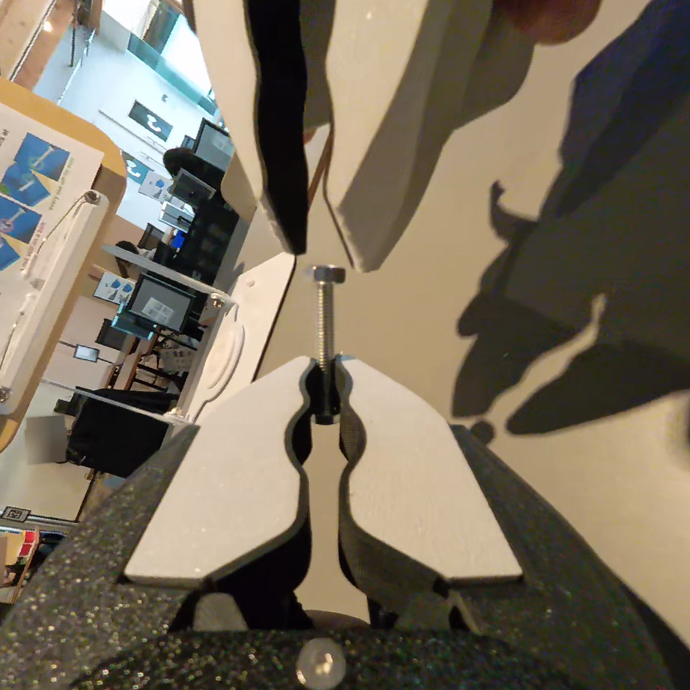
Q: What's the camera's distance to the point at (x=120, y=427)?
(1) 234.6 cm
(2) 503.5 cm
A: (1) 234.6 cm
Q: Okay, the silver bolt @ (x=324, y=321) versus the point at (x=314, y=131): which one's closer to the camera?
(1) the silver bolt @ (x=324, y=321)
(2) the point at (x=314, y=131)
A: (1) the silver bolt @ (x=324, y=321)
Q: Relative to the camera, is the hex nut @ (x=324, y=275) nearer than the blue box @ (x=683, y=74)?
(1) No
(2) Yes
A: (2) Yes
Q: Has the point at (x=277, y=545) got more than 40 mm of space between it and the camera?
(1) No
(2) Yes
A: (2) Yes
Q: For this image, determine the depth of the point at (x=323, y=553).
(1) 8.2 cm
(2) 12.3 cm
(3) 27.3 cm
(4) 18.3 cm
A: (4) 18.3 cm
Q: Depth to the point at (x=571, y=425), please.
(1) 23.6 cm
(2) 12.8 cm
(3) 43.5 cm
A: (2) 12.8 cm
